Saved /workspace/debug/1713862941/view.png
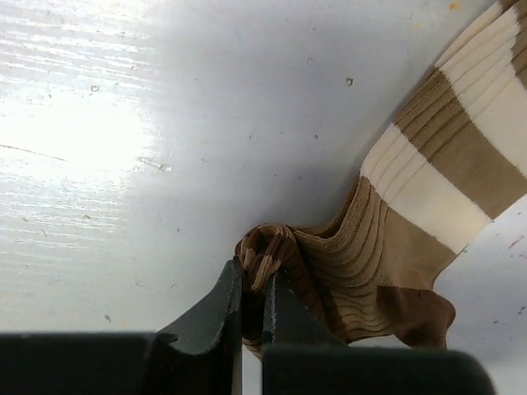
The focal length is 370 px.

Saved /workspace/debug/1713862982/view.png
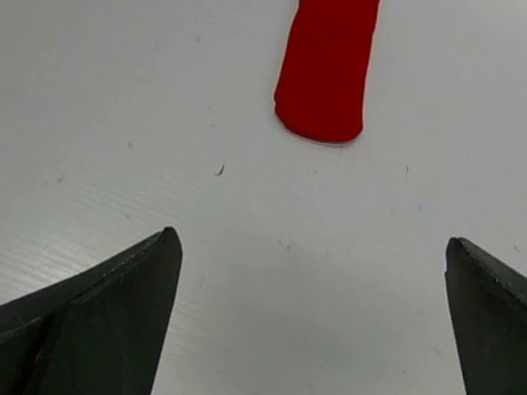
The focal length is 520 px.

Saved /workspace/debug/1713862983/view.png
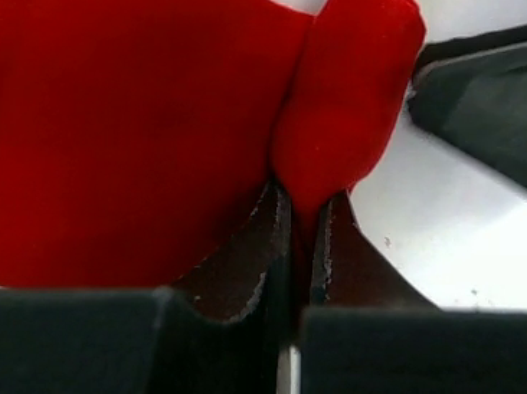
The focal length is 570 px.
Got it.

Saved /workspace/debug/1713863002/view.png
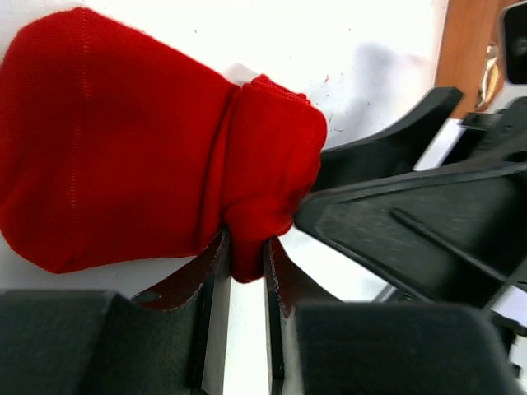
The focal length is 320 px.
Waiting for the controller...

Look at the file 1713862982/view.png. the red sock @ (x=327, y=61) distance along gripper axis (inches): 12.1
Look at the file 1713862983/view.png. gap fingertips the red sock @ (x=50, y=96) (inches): 2.6
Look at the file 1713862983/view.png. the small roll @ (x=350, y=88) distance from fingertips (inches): 1.3
